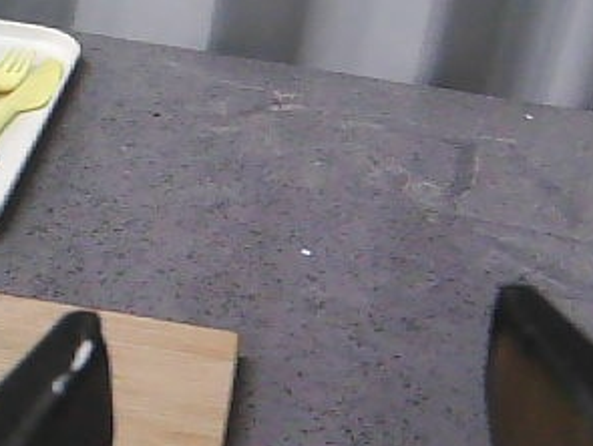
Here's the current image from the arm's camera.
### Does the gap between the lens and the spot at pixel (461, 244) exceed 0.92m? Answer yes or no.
no

